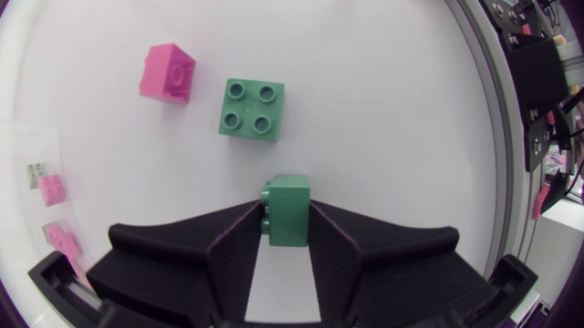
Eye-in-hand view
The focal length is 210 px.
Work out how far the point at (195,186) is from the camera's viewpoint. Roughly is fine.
13 cm
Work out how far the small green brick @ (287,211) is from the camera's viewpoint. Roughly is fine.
10 cm
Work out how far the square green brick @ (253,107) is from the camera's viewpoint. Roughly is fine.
10 cm
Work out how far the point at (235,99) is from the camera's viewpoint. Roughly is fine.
10 cm
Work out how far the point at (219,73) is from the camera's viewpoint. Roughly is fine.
12 cm
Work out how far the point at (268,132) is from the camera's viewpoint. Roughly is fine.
10 cm
